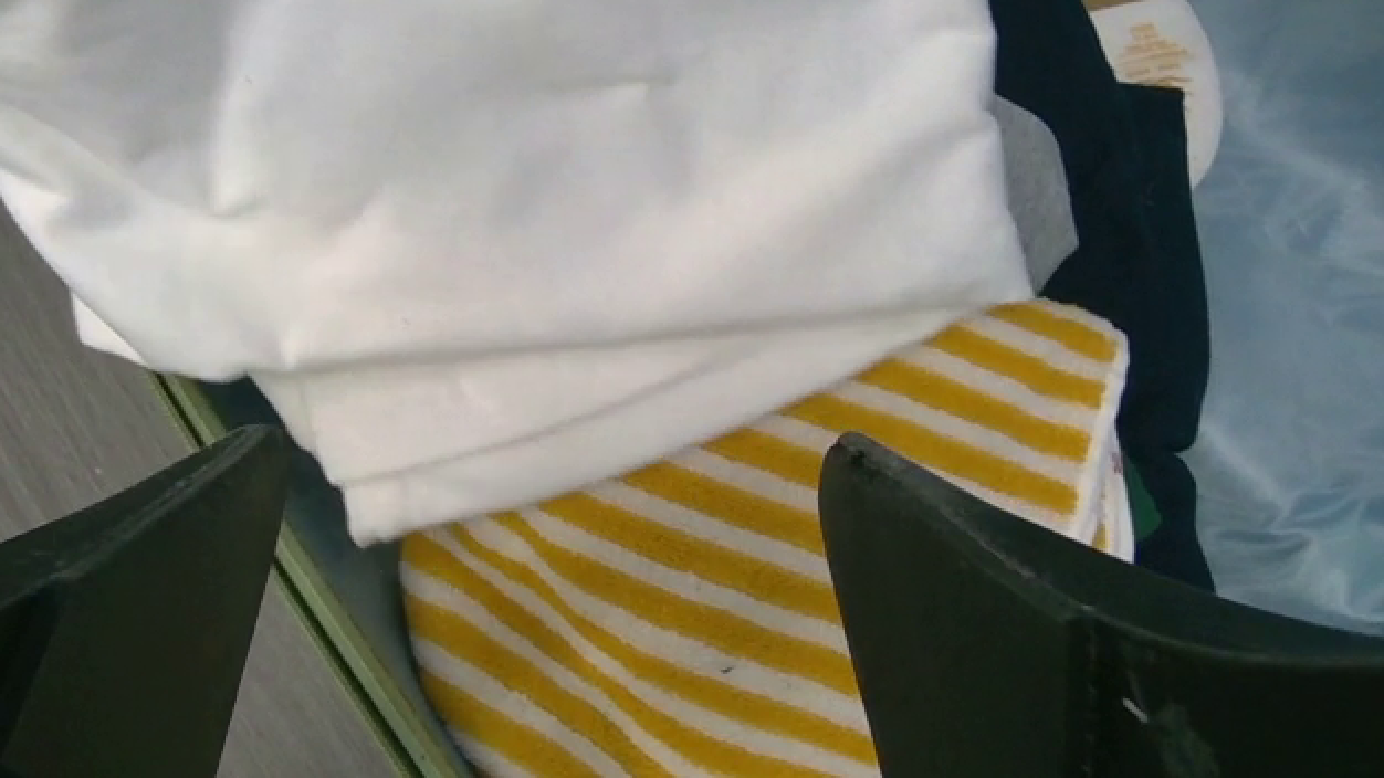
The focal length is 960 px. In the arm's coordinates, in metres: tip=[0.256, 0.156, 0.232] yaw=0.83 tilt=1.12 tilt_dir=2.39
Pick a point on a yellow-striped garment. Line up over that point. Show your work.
Yellow-striped garment: at (743, 611)
Going straight down, the gripper lands at: (545, 502)
Gap right in the image ~ 0.053 m
Gap up in the image ~ -0.029 m
Image right, in the arm's axes = (cos(yaw), sin(yaw)) = (cos(0.83), sin(0.83)) = (0.675, 0.738)
Image up, in the arm's axes = (-sin(yaw), cos(yaw)) = (-0.738, 0.675)
Move = gap right * image right + gap up * image up = 0.053 * (0.675, 0.738) + (-0.029) * (-0.738, 0.675) = (0.057, 0.020) m
Target = tip + move = (0.256, 0.156) + (0.057, 0.020) = (0.313, 0.176) m
Length of the move = sqrt(0.057**2 + 0.020**2) = 0.060 m
Lined up to begin with (within 0.02 m)? 0.060 >= 0.02, so no
